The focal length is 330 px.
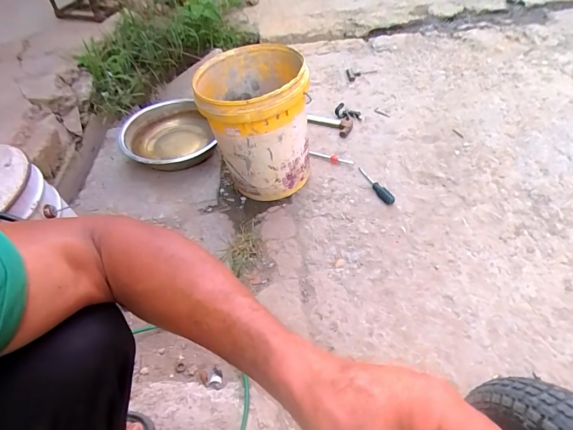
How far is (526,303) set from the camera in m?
0.782

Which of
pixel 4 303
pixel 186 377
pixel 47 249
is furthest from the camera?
pixel 186 377

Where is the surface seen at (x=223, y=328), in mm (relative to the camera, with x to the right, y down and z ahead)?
(-48, 86, 250)

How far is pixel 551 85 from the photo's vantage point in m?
1.388

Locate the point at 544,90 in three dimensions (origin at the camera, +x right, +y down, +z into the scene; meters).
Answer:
(1.063, -0.513, 1.365)

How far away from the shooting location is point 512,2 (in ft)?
6.805

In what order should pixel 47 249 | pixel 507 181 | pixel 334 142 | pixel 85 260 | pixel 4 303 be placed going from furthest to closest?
pixel 334 142, pixel 507 181, pixel 85 260, pixel 47 249, pixel 4 303

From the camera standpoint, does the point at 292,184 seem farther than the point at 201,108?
Yes

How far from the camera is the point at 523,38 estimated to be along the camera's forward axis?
5.678 feet

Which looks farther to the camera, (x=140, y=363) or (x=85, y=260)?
(x=140, y=363)

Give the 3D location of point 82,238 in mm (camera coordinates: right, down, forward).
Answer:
(-177, 20, 286)

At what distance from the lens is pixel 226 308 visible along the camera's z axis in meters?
0.251

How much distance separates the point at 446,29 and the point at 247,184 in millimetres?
1690

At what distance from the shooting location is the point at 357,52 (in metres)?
1.799

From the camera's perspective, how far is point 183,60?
6.729 ft

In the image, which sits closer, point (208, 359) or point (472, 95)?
point (208, 359)

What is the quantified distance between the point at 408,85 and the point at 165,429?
1.521 metres

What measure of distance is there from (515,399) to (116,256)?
0.456 meters

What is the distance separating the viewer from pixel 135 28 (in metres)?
1.851

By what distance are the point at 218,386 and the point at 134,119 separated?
1074 millimetres

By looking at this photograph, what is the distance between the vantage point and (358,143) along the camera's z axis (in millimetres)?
1261

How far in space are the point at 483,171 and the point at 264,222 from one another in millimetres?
740

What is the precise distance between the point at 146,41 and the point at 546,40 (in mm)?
2128
